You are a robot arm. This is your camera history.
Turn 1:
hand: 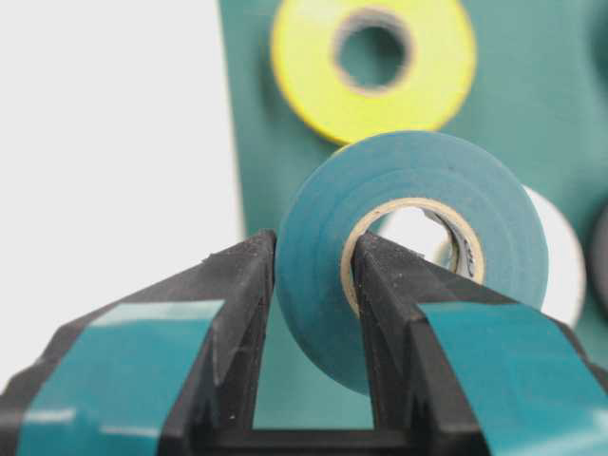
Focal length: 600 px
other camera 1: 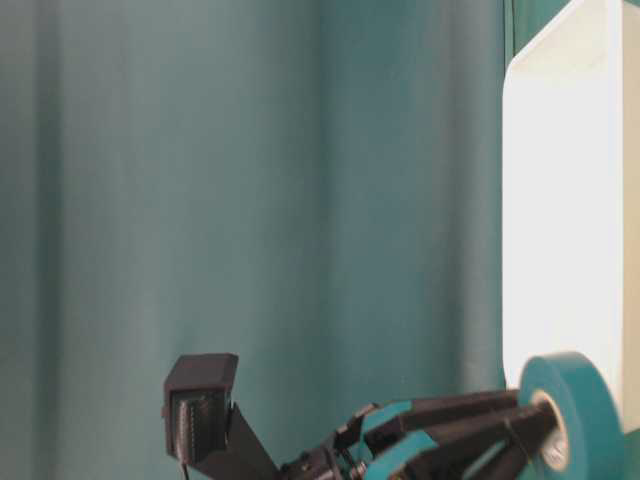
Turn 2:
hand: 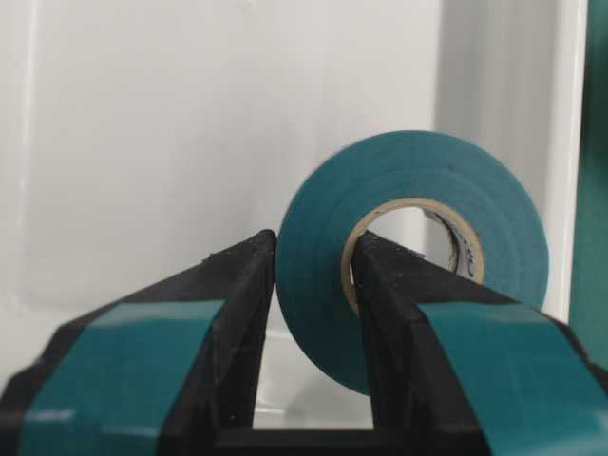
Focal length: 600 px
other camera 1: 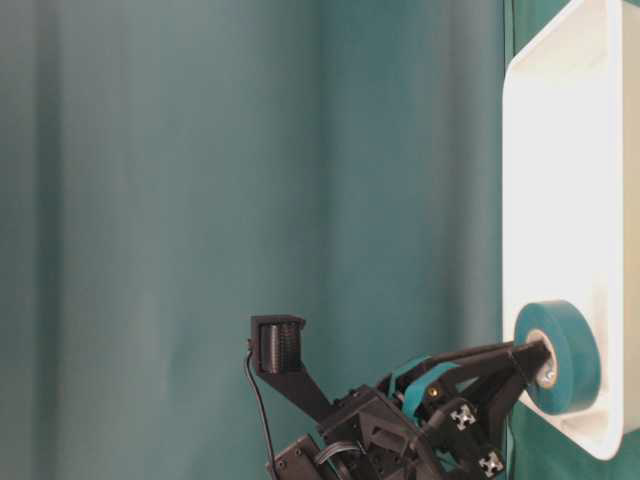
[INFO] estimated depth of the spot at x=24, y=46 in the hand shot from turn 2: 0.24 metres
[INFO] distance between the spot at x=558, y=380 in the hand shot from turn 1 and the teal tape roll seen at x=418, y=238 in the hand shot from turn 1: 0.16 metres
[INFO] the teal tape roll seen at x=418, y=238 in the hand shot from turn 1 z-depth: 0.23 metres
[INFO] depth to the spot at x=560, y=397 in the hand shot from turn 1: 0.07 metres
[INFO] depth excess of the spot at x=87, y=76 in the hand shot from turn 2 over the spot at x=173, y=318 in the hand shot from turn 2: 0.15 metres
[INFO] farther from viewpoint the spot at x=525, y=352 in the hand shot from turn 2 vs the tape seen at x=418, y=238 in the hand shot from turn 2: the tape seen at x=418, y=238 in the hand shot from turn 2
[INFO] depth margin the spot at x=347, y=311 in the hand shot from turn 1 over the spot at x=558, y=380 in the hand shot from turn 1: 0.07 metres
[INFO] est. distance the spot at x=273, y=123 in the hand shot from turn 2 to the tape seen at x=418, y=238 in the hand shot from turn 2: 0.07 metres
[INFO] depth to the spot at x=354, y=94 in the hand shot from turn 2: 0.22 metres
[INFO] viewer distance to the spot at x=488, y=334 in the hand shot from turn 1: 0.08 metres
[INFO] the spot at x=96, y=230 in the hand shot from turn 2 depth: 0.23 metres
